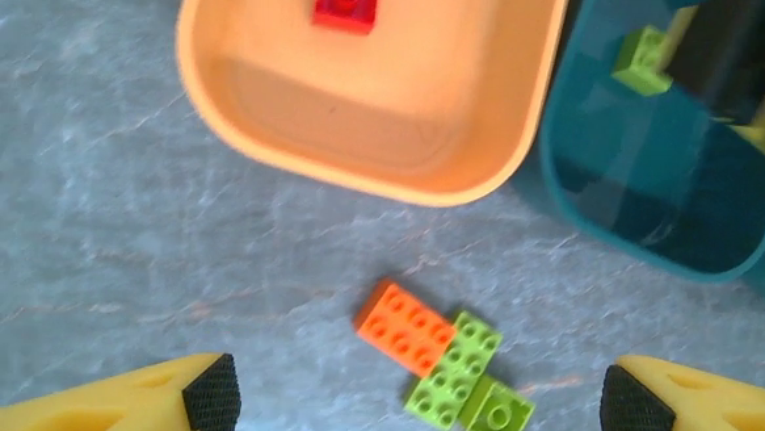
1. Is the yellow-green lego near <637, 68> or the orange lego near <412, 334> nearer my end effector? Tell me briefly.
The orange lego is the closer one.
2. distance gripper fingertips→the green brick near <494, 417>? Roughly is fine. Tell me briefly.
It measures 231 millimetres.
